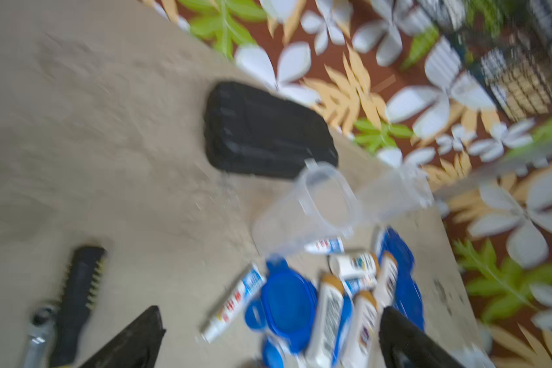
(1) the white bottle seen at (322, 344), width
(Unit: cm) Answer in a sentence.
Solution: A gripper closing on the white bottle seen at (322, 344) needs an opening of about 3.8cm.
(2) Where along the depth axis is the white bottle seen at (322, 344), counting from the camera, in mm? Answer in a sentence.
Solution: The range from the camera to the white bottle seen at (322, 344) is 293mm.
